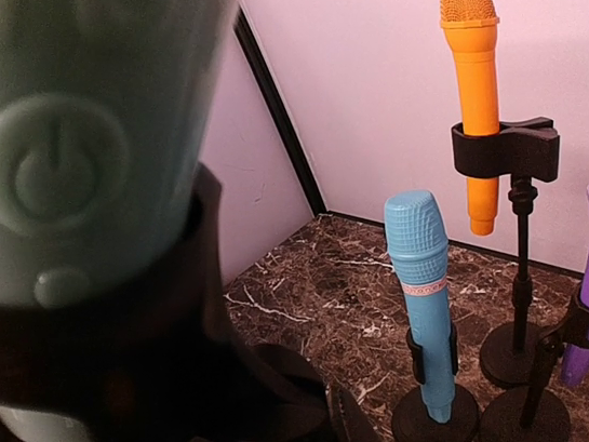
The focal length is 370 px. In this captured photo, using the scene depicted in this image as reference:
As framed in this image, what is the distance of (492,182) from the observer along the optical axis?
30.1cm

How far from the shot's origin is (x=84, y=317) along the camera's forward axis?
0.048 m

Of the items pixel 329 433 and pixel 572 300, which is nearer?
pixel 329 433

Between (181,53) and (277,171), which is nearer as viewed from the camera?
(181,53)

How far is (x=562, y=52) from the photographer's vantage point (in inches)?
13.88

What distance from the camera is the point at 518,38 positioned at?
39.2cm

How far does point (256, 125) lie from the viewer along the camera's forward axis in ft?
2.969

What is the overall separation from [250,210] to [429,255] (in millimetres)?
722

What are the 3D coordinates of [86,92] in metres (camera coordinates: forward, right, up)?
(0.038, -0.025, 0.016)

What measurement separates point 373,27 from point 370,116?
0.185 metres

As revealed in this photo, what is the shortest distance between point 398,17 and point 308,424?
0.603 metres

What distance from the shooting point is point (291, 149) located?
0.965 metres

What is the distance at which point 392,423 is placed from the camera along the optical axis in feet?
1.321

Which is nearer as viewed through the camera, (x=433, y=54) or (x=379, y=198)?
(x=433, y=54)

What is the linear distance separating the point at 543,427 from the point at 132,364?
45.3 centimetres

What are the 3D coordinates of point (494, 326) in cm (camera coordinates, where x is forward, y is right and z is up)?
(47.9, 29.7, -15.6)

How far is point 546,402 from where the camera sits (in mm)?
332
